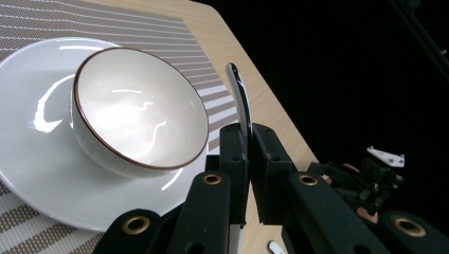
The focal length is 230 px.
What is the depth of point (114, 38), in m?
0.291
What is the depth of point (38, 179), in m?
0.163
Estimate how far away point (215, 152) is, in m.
0.316
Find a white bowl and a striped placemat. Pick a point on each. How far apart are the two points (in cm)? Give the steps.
White bowl: pixel (164, 118), depth ≈ 23.2 cm
Striped placemat: pixel (36, 20), depth ≈ 23.1 cm
Offset across the image ≈ 16.3 cm
Depth offset = 23.2 − 23.1 = 0.1 cm
Straight-line distance = √(offset across the image² + depth offset²) = √(16.3² + 0.1²) = 16.3 cm
